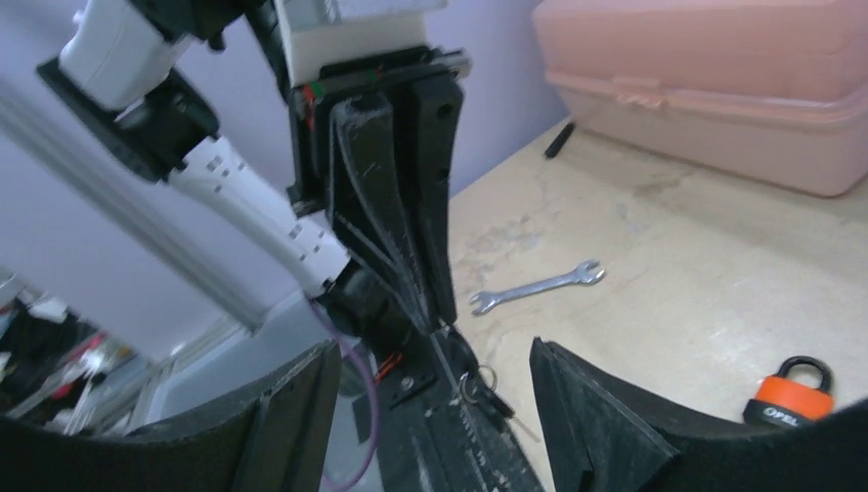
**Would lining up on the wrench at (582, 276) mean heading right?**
Yes.

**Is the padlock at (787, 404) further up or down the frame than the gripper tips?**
Down.

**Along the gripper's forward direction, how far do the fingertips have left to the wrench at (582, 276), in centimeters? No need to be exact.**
Around 25 centimeters.

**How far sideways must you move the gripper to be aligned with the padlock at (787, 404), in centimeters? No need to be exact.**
Right: 25 centimeters.

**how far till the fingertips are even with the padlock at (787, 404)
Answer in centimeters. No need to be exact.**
Around 5 centimeters.

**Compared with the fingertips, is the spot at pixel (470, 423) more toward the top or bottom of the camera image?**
Bottom.

